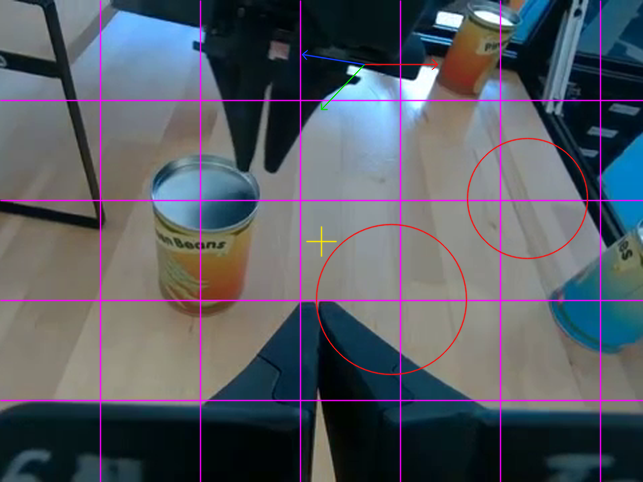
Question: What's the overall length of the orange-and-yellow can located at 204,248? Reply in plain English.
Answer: It's 4.4 inches long.

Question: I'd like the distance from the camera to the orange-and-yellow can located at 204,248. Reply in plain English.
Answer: Roughly 10.5 inches.

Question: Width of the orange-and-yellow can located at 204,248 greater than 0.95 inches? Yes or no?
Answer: Yes

